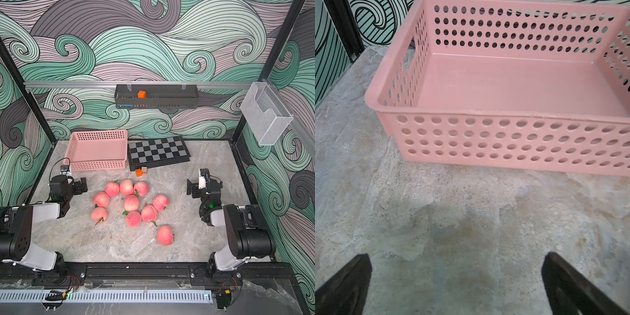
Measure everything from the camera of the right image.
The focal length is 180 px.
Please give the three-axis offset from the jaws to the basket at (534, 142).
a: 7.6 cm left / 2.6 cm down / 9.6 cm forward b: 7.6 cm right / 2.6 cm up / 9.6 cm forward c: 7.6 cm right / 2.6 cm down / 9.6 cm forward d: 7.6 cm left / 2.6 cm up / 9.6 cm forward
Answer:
b: 7.6 cm right / 2.6 cm up / 9.6 cm forward
